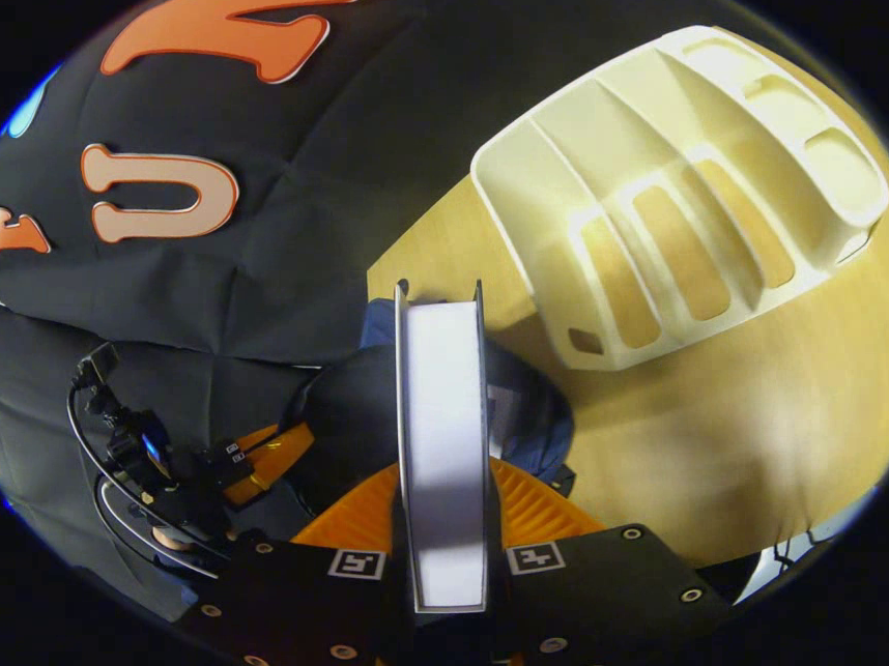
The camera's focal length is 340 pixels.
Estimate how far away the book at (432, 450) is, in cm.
11.8
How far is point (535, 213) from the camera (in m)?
0.351
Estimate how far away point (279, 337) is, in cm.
90.3
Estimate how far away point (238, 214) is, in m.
0.474
